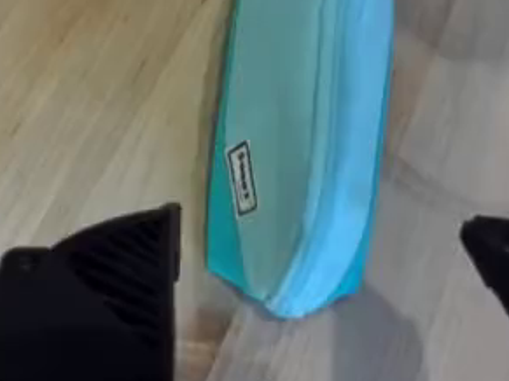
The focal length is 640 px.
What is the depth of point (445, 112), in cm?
36.2
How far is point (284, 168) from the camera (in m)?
0.265
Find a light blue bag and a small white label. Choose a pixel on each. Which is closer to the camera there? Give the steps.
Light blue bag: at (305, 81), depth ≈ 26.1 cm
Small white label: at (240, 163), depth ≈ 29.4 cm
Depths: 26.1 < 29.4
Answer: light blue bag
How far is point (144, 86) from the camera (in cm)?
34.9
